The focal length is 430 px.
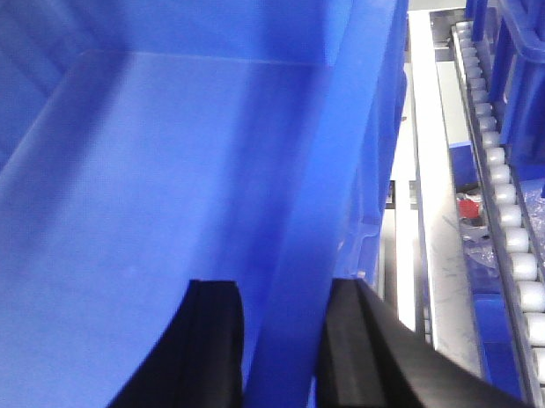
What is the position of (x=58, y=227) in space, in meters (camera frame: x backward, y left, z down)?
(-0.323, 0.157, 0.017)

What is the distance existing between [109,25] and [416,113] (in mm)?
392

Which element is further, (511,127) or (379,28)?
(511,127)

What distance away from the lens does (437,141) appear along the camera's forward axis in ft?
1.773

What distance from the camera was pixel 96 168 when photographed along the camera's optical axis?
13.41 inches

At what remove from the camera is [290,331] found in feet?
0.345

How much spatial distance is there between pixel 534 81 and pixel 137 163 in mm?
379

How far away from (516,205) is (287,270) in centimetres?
44.6

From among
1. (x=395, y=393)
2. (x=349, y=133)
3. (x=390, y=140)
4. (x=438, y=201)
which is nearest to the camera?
(x=395, y=393)

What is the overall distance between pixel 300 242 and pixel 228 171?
203 mm

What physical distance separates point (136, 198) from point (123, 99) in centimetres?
10.0

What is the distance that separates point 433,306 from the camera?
38.6cm

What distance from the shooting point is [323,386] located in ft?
0.296

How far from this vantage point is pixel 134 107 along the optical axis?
36.2 centimetres

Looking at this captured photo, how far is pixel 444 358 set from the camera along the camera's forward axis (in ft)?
0.258

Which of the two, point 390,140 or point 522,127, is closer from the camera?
point 390,140

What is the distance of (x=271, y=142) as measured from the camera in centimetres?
32.5

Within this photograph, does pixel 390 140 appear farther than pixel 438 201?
No

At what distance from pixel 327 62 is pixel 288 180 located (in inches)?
4.13

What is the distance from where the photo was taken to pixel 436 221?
1.469 ft

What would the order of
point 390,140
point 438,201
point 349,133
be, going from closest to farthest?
point 349,133, point 390,140, point 438,201

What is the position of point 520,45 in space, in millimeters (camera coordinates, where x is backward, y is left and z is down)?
(-404, -229, -147)

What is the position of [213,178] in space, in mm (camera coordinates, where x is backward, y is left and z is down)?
(-322, 44, -19)
